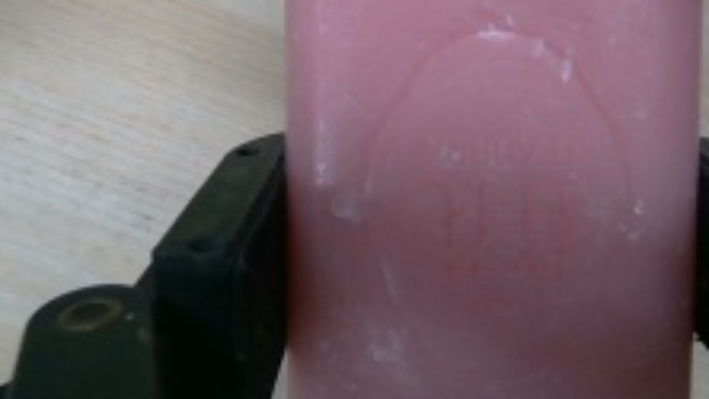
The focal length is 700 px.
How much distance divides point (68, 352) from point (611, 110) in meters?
0.06

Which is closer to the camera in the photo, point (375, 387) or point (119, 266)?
point (375, 387)

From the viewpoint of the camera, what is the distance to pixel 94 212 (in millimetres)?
157

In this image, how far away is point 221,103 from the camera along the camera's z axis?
149mm

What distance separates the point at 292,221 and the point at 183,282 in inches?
0.72

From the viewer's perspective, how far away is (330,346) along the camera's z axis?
0.09 m

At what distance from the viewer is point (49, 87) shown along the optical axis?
0.499ft

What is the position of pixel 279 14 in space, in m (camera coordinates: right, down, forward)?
(-0.015, -0.039, 0.144)

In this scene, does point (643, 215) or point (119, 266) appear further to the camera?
point (119, 266)

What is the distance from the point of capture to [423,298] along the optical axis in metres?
0.08

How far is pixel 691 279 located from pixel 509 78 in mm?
34

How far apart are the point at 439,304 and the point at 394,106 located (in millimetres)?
24

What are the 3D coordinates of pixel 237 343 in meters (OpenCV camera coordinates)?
(-0.012, 0.014, 0.074)

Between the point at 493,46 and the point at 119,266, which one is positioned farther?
the point at 119,266

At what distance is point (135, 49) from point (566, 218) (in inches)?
4.11

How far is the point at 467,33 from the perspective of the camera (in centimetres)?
7.7

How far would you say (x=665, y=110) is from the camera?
0.08 meters

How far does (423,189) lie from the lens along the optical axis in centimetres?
8.1

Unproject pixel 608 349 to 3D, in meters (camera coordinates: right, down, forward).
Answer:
(0.030, 0.018, 0.082)

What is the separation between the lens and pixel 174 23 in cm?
14.7

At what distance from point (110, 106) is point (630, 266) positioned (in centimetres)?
11.4
